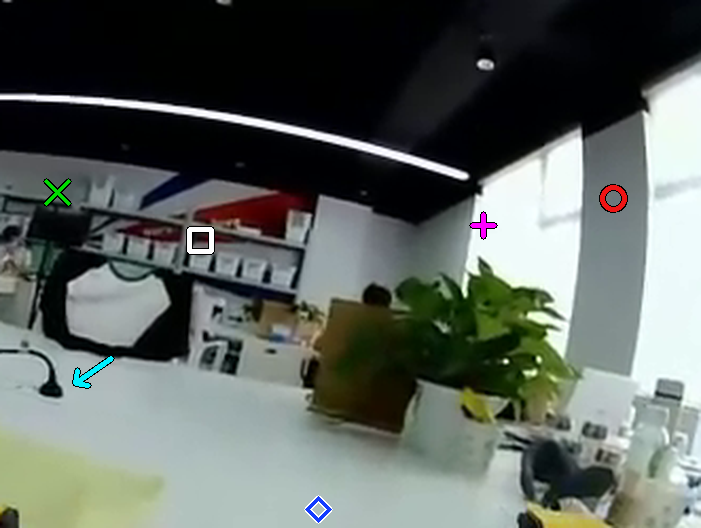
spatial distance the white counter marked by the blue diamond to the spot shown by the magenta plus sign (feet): 13.8
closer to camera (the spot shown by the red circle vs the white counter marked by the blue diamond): white counter marked by the blue diamond
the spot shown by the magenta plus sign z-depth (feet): 14.2
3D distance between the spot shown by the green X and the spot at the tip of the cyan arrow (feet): 18.2
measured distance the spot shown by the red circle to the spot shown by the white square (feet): 14.4
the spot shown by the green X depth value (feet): 16.1
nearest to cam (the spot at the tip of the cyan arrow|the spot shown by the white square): spot at the tip of the cyan arrow
